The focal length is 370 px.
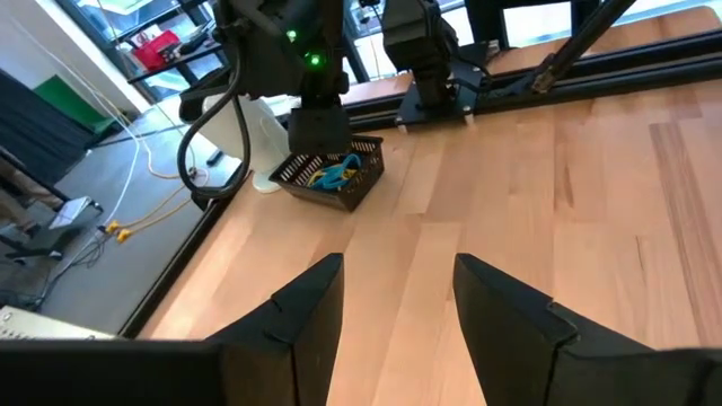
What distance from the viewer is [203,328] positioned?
47.1 cm

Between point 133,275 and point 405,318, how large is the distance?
93.85 inches

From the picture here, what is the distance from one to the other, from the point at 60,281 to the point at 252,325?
130.92 inches

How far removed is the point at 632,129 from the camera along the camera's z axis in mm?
413

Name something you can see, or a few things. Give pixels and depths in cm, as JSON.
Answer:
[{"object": "basket", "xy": [333, 179], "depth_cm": 52.0}]

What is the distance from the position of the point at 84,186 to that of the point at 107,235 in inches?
55.24

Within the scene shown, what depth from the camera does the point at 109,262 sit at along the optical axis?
2.47m

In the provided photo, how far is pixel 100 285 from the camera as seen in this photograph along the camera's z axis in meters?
2.30

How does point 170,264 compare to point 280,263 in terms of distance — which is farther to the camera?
point 170,264

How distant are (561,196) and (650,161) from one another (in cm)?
9.5

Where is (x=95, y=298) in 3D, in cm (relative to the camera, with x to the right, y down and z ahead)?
(-166.1, 56.7, 223.0)

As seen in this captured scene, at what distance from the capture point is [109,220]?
9.652ft

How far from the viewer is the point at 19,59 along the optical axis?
3759 millimetres

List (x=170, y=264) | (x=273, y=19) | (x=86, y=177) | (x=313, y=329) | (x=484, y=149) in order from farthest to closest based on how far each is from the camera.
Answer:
(x=86, y=177) > (x=170, y=264) > (x=484, y=149) > (x=273, y=19) > (x=313, y=329)

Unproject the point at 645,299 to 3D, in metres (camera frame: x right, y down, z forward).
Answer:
(0.227, 0.075, 0.291)

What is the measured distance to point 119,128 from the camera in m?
4.48

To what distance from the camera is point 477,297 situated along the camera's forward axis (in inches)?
3.43

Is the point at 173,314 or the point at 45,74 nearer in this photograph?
the point at 173,314
